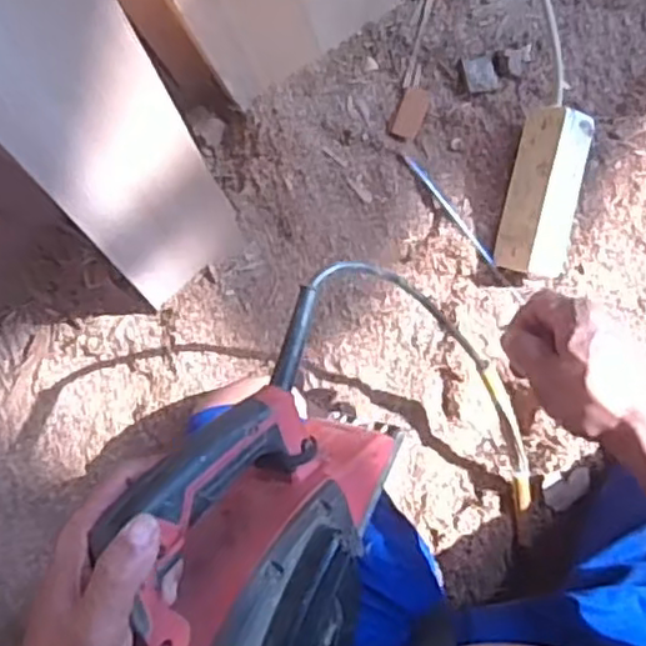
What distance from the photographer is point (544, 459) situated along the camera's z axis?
0.717 m

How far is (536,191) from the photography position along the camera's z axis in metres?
0.693

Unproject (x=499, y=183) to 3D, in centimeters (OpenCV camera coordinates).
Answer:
(17.0, -13.7, 73.6)

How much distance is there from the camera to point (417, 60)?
745 mm

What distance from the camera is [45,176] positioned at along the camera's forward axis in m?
0.520

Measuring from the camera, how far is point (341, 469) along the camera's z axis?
518 millimetres

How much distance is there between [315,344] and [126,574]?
13.24 inches

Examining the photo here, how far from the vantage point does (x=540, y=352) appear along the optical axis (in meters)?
0.526

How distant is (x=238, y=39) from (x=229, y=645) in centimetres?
46.4

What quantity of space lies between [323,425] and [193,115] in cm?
34.5

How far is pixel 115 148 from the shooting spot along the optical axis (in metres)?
0.530

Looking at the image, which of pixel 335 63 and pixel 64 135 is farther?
pixel 335 63

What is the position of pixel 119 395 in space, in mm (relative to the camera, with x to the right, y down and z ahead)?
(-185, 62, 733)

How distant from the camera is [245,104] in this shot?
71.9 centimetres

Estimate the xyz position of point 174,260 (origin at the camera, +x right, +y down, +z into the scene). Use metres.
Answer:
(-0.128, -0.057, 0.679)

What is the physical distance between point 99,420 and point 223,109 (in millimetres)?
311

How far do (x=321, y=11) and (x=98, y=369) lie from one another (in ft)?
1.269

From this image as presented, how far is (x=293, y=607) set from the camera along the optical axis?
463 mm

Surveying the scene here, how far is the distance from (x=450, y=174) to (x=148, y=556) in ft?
1.524
